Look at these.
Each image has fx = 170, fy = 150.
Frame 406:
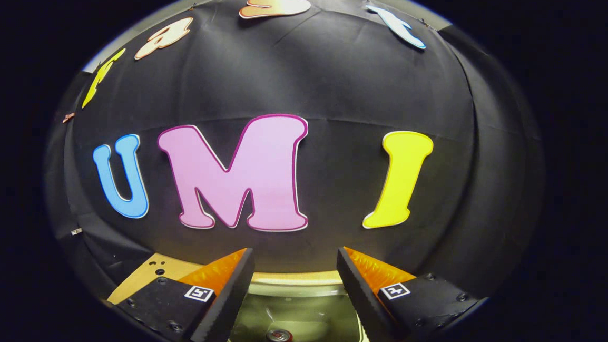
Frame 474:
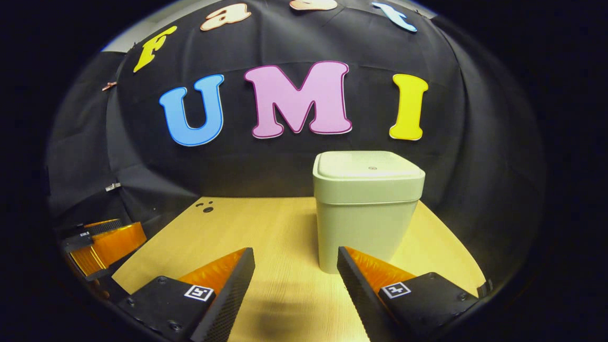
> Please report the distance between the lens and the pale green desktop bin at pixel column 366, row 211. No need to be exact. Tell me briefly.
0.26 metres, roughly.
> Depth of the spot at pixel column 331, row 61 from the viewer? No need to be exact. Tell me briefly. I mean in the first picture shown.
Somewhere near 0.28 metres.
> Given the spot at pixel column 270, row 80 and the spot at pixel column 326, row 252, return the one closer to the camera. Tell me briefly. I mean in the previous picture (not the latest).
The spot at pixel column 270, row 80, it seems.
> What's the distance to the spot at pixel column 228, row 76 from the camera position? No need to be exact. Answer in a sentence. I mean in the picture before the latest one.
The camera is 0.27 metres from the spot at pixel column 228, row 76.
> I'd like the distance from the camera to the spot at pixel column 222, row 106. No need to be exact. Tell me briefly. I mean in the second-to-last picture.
0.29 metres from the camera.
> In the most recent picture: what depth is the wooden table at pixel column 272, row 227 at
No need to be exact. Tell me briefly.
The depth is 0.56 metres.
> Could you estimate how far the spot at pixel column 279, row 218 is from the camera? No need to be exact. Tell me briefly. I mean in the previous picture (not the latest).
Around 0.38 metres.
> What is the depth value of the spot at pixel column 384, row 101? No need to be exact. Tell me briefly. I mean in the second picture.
Somewhere near 0.50 metres.
